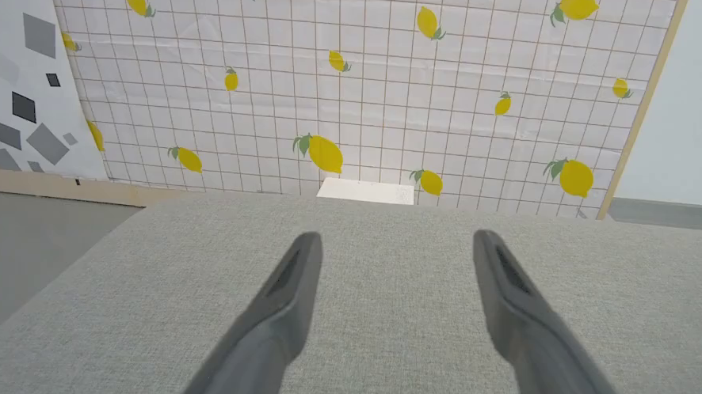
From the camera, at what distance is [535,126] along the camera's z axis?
760 mm

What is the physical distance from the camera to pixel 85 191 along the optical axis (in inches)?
39.51

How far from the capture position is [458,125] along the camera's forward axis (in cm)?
78.4

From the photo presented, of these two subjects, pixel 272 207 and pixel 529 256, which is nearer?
pixel 529 256

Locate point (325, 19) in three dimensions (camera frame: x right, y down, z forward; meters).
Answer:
(-0.046, -0.324, 0.732)

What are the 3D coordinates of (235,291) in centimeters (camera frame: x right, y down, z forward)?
(-8.1, 6.7, 28.0)

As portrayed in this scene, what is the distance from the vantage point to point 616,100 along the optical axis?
711 millimetres

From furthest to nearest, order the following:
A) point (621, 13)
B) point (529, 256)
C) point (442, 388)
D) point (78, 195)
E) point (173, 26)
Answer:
point (78, 195), point (173, 26), point (621, 13), point (529, 256), point (442, 388)

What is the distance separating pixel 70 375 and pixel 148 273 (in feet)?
0.301

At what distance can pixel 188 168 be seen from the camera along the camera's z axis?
3.054 ft

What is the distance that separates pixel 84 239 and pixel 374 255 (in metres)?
0.846

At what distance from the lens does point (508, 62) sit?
2.343 feet

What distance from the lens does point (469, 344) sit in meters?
0.231

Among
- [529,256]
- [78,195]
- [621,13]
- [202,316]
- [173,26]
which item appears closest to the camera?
[202,316]

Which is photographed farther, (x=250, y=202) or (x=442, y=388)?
(x=250, y=202)

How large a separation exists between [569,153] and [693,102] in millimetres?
364

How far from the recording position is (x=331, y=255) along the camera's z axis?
31.2 cm

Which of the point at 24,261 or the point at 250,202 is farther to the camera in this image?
the point at 24,261

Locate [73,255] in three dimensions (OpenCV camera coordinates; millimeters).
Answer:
(-582, 125, 844)

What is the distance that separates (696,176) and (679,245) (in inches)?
31.80

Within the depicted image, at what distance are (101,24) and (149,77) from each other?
0.406 ft

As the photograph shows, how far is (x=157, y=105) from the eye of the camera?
86.6 centimetres

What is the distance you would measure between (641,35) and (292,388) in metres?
0.807
